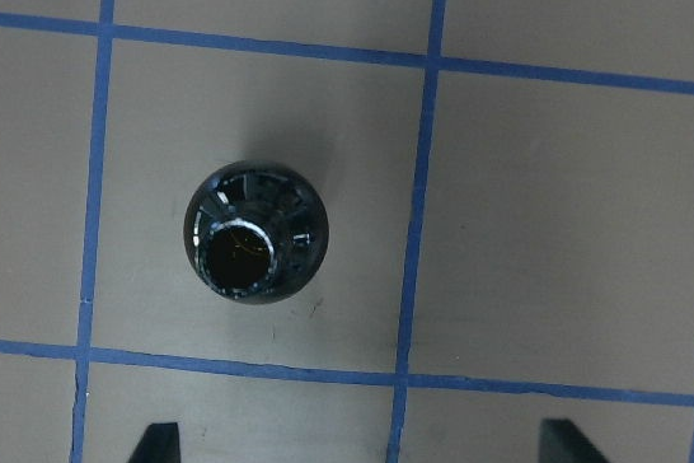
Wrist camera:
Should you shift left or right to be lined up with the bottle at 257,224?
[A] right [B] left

B

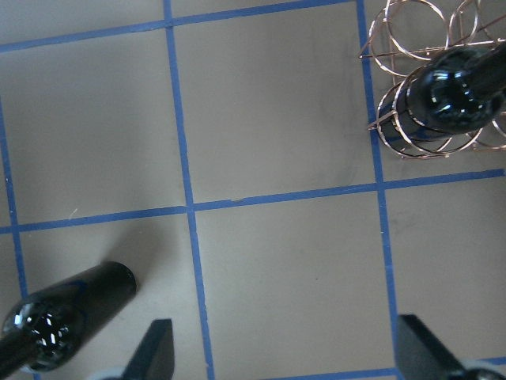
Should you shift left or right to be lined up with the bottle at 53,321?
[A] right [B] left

B

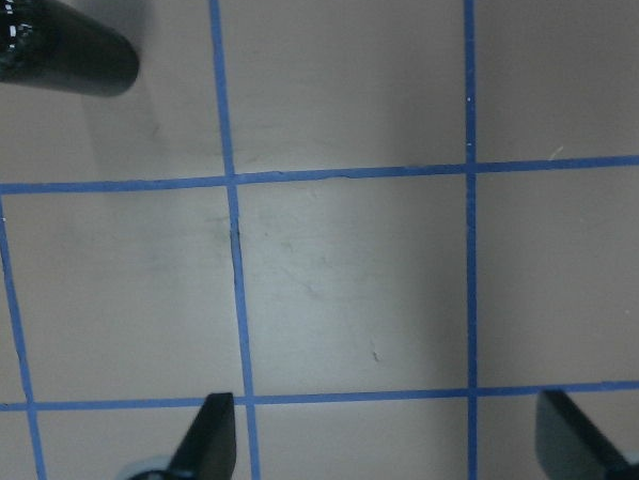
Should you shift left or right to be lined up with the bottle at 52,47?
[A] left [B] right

A

